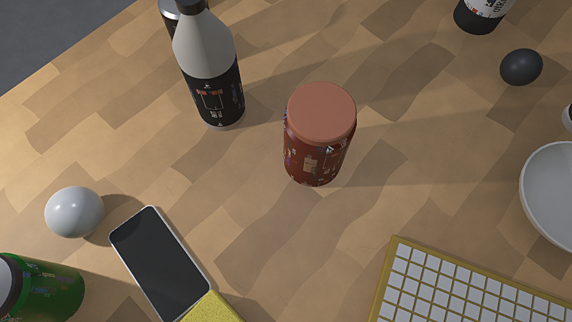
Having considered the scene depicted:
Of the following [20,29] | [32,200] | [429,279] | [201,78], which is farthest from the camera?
[20,29]

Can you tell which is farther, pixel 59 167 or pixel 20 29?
pixel 20 29

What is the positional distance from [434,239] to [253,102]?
32.8cm

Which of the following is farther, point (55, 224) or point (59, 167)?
point (59, 167)

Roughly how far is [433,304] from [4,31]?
179.1 cm

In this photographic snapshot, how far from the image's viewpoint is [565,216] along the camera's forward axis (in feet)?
1.63

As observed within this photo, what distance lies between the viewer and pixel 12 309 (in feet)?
1.13

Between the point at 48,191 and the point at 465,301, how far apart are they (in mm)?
572

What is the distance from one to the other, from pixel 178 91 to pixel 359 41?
1.018ft

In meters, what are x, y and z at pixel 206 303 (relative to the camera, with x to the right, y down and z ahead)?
(-0.092, 0.165, 0.421)

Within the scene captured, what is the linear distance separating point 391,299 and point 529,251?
205 mm

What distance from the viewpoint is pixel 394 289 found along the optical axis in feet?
1.46

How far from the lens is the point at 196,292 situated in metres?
0.45

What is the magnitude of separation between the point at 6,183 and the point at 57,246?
0.420ft

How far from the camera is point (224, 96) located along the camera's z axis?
0.47 meters

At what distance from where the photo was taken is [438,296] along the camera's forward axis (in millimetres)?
443

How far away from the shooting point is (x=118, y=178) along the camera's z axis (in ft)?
1.70

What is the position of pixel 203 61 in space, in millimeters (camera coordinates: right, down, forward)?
(-91, -110, 399)

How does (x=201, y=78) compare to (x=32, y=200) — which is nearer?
(x=201, y=78)

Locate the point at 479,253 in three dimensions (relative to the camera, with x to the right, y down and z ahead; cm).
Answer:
(25.5, 12.3, 48.0)

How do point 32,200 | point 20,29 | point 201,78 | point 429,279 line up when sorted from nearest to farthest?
point 201,78 < point 429,279 < point 32,200 < point 20,29

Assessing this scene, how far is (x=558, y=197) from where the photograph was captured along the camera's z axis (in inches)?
19.93

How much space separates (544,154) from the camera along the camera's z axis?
507 millimetres
